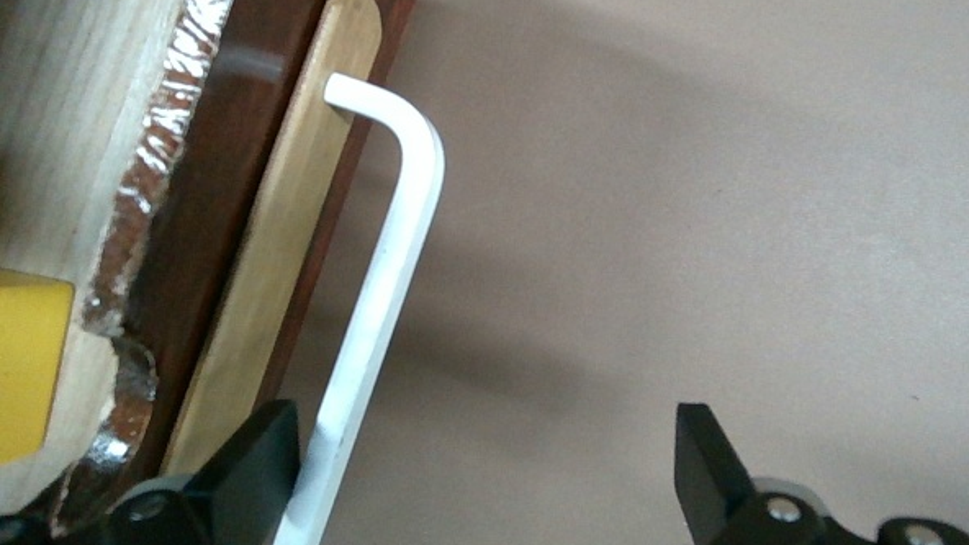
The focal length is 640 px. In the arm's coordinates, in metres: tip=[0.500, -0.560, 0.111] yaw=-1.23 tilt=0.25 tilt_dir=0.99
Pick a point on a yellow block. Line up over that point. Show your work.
Yellow block: at (31, 360)
Going straight down, the gripper lands at: (548, 364)
Gap right in the picture ≈ -0.155 m
Gap up in the picture ≈ 0.017 m
Picture right, in the arm's axes = (cos(yaw), sin(yaw)) = (cos(-1.23), sin(-1.23)) = (0.334, -0.942)
Picture up, in the arm's axes = (-sin(yaw), cos(yaw)) = (0.942, 0.334)
Move = gap right × picture right + gap up × picture up = -0.155 × (0.334, -0.942) + 0.017 × (0.942, 0.334) = (-0.036, 0.152) m
Target = tip + move = (0.500, -0.560) + (-0.036, 0.152) = (0.464, -0.408) m
Length of the move = √((-0.036)² + 0.152²) = 0.156 m
Lined up before the move (within 0.02 m)? 0.156 ≥ 0.02, so no
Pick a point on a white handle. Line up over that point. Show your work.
White handle: at (387, 306)
Going straight down, the gripper lands at: (548, 364)
Gap right in the picture ≈ -0.016 m
Gap up in the picture ≈ 0.035 m
Picture right, in the arm's axes = (cos(yaw), sin(yaw)) = (cos(-1.23), sin(-1.23)) = (0.334, -0.942)
Picture up, in the arm's axes = (-sin(yaw), cos(yaw)) = (0.942, 0.334)
Move = gap right × picture right + gap up × picture up = -0.016 × (0.334, -0.942) + 0.035 × (0.942, 0.334) = (0.028, 0.027) m
Target = tip + move = (0.500, -0.560) + (0.028, 0.027) = (0.528, -0.533) m
Length of the move = √(0.028² + 0.027²) = 0.039 m
Lined up before the move (within 0.02 m)? 0.039 ≥ 0.02, so no
